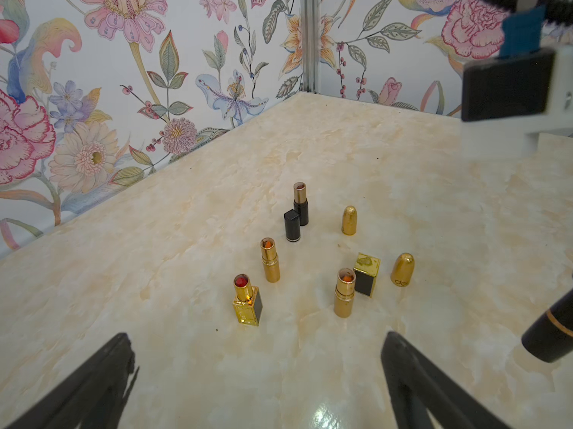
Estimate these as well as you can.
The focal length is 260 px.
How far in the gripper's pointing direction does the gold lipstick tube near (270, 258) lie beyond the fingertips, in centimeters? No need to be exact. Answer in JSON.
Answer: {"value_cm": 17}
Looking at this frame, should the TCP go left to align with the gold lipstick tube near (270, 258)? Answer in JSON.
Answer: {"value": false}
